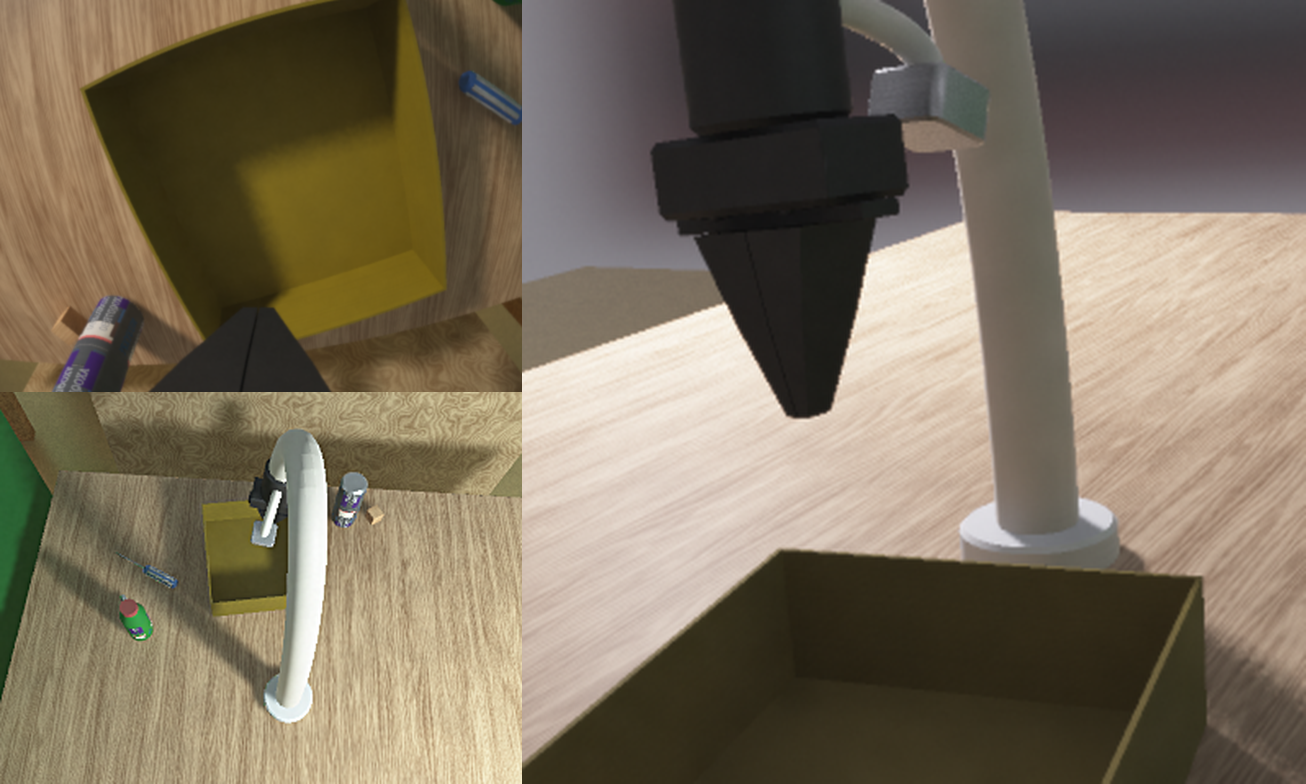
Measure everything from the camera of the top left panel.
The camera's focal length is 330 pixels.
Input: what is distance of the can seen at <97, 367> to the camera
A rough figure will do. Don't use digits.
Output: Nine inches
Input: closer one? the cube seen at <70, 326> / the point at <223, 17>
Output: The point at <223, 17>
Input: How far is the screwdriver seen at <496, 101> from me, looking through this camera? A rough figure will do. Don't use digits.
Output: Nine inches
Input: At what distance from the camera does the bin seen at <284, 163> appear? A rough figure will do. Don't use digits.
Output: Ten inches
Input: How far away from the viewer does the point at <153, 187> sit? A rough figure will do. Don't use digits.
Output: Ten inches
